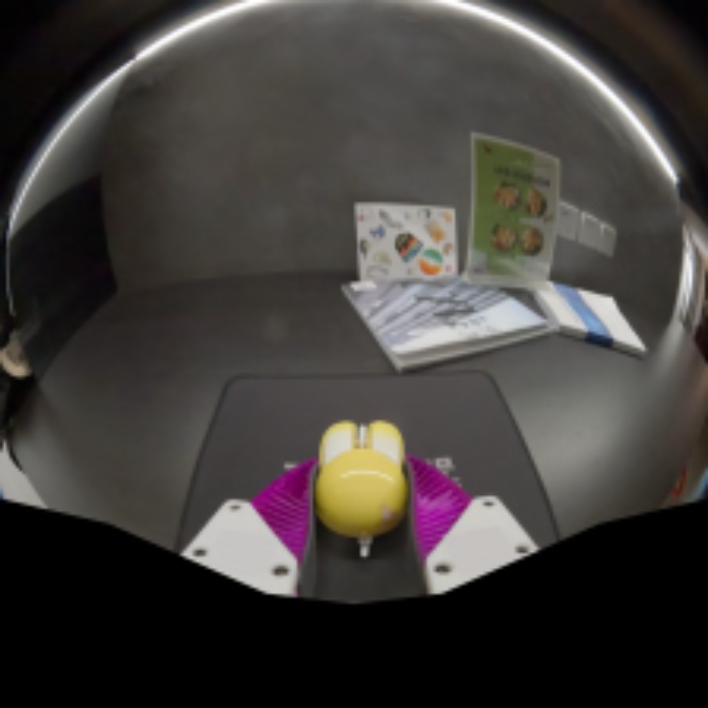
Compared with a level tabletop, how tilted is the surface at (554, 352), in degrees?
approximately 0 degrees

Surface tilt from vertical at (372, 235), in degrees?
approximately 16 degrees

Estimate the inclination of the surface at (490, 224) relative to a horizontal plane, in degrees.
approximately 89 degrees

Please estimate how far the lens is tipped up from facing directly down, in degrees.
approximately 53 degrees

